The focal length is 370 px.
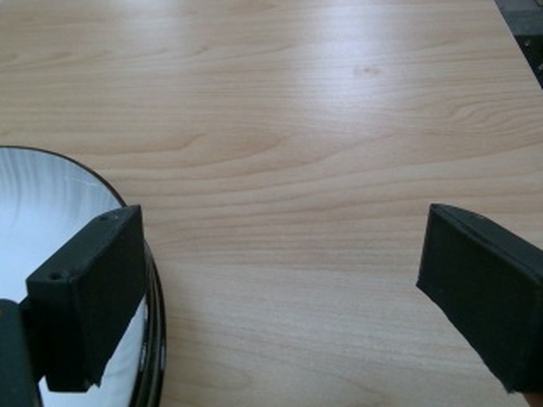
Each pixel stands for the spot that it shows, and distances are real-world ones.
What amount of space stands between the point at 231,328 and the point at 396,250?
8.0cm

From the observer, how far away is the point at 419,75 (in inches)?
9.43

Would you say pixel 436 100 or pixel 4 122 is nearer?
pixel 436 100

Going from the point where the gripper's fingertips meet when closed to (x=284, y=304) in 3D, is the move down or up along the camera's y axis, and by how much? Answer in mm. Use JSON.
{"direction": "down", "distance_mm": 36}

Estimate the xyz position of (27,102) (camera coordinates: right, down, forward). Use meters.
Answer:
(-0.176, -0.073, 0.257)

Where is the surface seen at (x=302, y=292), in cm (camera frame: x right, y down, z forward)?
(1.3, 3.8, 15.8)

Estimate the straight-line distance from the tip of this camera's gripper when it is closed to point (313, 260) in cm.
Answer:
6.0

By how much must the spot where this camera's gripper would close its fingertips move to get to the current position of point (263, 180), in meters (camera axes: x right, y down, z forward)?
(-0.008, -0.019, 0.084)

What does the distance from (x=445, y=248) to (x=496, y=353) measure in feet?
0.077

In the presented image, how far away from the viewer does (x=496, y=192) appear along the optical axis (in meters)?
0.182

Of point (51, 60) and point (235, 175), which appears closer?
point (235, 175)

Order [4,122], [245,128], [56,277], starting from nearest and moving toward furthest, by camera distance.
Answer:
[56,277], [245,128], [4,122]

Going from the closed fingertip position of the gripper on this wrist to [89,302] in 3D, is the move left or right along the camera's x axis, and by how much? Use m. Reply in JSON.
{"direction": "left", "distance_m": 0.037}

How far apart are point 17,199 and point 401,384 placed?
0.174 meters

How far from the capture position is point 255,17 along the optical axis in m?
0.302

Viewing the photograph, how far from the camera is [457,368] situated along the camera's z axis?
0.137 meters

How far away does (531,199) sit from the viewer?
17.8cm

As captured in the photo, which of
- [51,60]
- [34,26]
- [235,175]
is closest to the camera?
[235,175]

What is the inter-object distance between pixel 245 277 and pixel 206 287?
0.018 m

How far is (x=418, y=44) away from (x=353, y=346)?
0.702 feet

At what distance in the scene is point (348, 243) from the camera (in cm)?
17.1

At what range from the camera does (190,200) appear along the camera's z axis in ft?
0.630

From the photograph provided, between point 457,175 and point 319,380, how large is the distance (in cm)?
12.2

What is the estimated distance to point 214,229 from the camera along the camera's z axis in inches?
7.10

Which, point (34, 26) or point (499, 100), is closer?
point (499, 100)

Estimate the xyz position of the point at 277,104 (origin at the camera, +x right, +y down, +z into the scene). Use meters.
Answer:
(0.003, -0.063, 0.233)

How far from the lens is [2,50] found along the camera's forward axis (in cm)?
30.6
